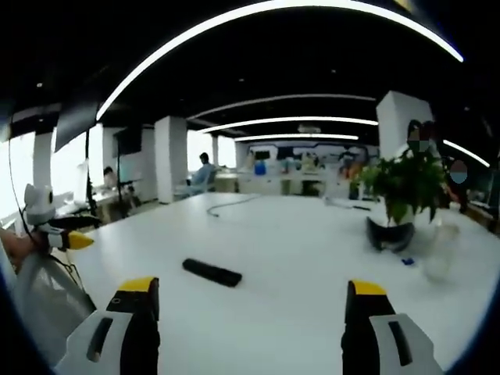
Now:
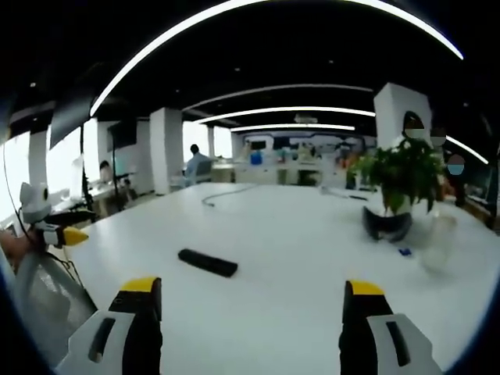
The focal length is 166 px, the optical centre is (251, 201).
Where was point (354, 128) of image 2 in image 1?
[357, 137]
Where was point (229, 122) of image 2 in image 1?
[233, 132]
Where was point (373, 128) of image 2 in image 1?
[375, 137]
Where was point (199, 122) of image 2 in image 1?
[203, 131]
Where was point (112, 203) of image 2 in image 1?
[115, 209]
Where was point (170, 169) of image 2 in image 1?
[174, 178]
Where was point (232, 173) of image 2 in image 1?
[236, 182]
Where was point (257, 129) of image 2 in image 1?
[261, 139]
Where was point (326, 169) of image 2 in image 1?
[329, 180]
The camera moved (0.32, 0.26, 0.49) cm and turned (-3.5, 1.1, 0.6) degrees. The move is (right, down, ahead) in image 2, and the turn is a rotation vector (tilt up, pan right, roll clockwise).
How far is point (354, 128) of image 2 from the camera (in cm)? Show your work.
In image 1: (357, 137)
Lens distortion: too large to triangulate
Depth ≈ 405.0 cm
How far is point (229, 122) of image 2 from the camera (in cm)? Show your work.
In image 1: (233, 132)
Lens distortion: too large to triangulate
Depth ≈ 518.6 cm
